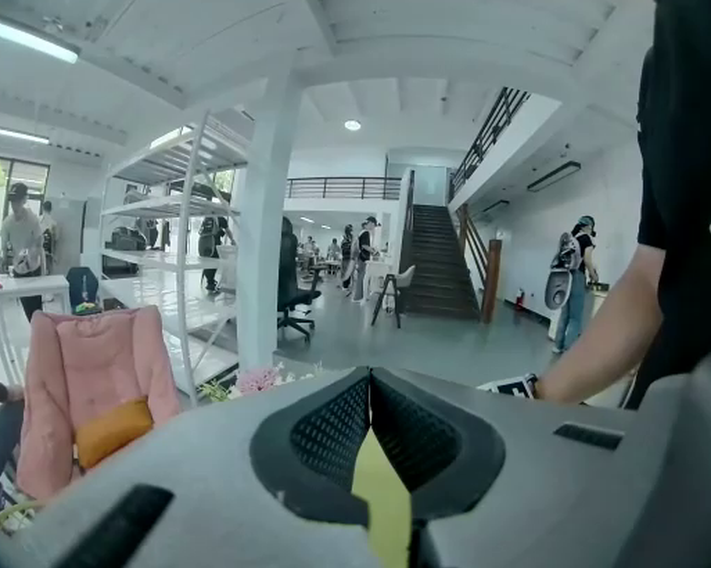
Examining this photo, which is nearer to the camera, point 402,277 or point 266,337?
point 266,337

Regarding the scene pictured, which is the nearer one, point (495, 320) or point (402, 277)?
point (402, 277)

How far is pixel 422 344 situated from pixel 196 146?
2600 mm

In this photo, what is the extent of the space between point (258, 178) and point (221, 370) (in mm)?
1508

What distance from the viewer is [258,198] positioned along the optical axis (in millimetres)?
1341

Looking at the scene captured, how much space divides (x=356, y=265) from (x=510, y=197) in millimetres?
3896

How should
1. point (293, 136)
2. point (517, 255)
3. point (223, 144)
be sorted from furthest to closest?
point (517, 255), point (293, 136), point (223, 144)

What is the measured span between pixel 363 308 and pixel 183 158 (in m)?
3.006

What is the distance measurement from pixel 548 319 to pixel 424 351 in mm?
2762

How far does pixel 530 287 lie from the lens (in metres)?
3.454

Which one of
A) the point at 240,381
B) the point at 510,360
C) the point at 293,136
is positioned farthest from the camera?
the point at 510,360

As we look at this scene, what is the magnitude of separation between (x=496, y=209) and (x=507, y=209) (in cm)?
29.3

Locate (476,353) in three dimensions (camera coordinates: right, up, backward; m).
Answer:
(1.272, -0.771, -2.006)

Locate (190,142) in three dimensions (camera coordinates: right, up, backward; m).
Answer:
(-1.165, 0.951, -1.053)

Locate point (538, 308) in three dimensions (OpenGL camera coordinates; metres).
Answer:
(3.432, -0.534, -3.176)

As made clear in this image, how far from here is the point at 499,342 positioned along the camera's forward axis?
7.319 ft

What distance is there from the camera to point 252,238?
1.388 meters

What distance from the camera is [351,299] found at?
3901 millimetres

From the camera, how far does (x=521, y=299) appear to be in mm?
3745

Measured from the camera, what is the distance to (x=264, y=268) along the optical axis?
1466 millimetres

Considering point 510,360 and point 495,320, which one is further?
point 495,320

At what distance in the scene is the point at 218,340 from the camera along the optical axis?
73.55 inches

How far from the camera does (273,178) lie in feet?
4.502
